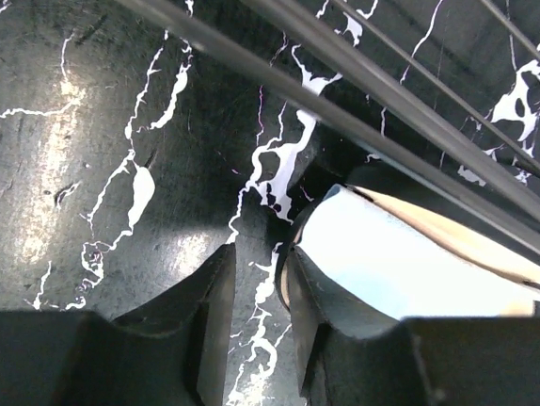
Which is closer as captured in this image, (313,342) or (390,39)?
(313,342)

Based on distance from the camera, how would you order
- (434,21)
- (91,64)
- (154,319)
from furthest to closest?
1. (434,21)
2. (91,64)
3. (154,319)

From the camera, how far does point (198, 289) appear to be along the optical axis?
96 mm

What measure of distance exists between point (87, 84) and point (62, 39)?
0.016 m

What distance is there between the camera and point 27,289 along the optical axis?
0.154 meters

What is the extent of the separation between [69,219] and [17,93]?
5.0 centimetres

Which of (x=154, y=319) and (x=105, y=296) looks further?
(x=105, y=296)

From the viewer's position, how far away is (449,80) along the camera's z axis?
6.33 inches

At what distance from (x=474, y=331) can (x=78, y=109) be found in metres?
0.142

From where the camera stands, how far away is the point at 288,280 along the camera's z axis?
0.160 meters

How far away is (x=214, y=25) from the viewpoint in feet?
0.437

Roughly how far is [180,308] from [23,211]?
3.94 inches

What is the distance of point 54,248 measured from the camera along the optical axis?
15.0cm

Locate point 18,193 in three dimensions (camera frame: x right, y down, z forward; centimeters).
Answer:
(-9.7, -0.4, 13.9)

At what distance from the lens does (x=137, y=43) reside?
13.0cm

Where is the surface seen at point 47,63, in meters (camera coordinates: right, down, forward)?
(-0.077, -0.048, 0.126)

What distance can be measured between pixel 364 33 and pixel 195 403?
0.460ft

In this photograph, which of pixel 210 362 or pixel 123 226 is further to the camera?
pixel 123 226

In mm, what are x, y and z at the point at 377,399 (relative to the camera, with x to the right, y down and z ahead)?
(15, 27, 50)

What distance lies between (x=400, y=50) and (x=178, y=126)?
0.095m

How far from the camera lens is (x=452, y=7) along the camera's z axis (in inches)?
5.86

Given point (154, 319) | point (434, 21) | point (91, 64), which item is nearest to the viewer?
point (154, 319)

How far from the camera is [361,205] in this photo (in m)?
0.155
